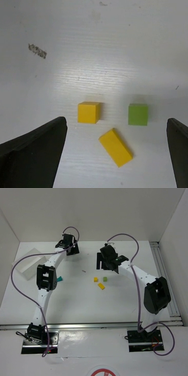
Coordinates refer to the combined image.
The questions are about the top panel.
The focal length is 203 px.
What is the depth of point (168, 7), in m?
0.263
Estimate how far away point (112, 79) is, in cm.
28.3
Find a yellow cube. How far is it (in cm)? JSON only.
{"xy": [89, 112], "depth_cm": 26.7}
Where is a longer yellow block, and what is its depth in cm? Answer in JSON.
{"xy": [115, 148], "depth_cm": 28.1}
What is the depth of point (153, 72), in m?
0.275
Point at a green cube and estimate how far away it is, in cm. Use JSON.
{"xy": [138, 115], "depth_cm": 25.9}
